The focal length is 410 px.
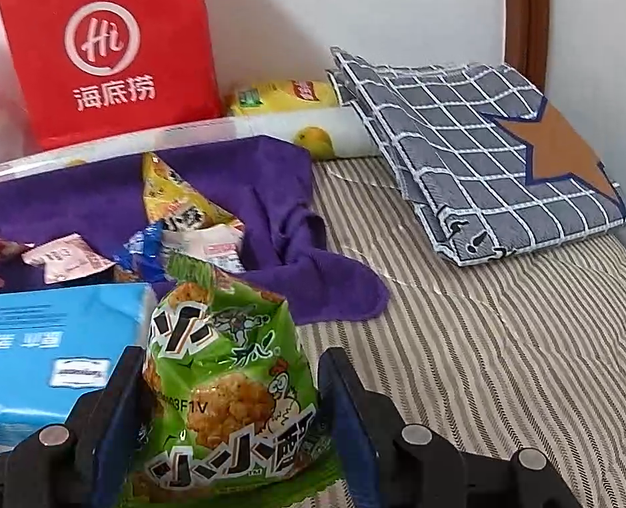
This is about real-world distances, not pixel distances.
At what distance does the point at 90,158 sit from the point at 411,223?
0.318 meters

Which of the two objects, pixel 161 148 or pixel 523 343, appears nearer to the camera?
pixel 523 343

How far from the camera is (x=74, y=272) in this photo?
0.259 m

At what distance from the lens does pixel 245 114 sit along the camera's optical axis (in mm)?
436

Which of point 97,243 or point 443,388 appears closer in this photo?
point 443,388

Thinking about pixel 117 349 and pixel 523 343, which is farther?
pixel 523 343

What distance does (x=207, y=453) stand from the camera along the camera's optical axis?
0.298ft

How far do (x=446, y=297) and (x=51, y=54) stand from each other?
1.476 ft

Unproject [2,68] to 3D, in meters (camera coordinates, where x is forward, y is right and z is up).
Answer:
(0.419, -0.431, 0.275)

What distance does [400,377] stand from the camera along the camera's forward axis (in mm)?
222

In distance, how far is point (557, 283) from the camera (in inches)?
11.15

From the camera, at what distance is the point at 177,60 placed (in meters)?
0.377

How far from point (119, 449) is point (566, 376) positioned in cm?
25.0

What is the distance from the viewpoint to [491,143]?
0.393 meters

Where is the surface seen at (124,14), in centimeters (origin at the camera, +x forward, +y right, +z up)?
(33.5, -18.1, 24.9)

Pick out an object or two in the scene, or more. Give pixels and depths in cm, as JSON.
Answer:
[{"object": "folded checked cloth", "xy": [475, 150], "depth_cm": 37.8}, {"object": "green snack bag", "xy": [235, 389], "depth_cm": 9.5}]

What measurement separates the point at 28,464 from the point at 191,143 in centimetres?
36.6

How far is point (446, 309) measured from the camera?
0.869 ft
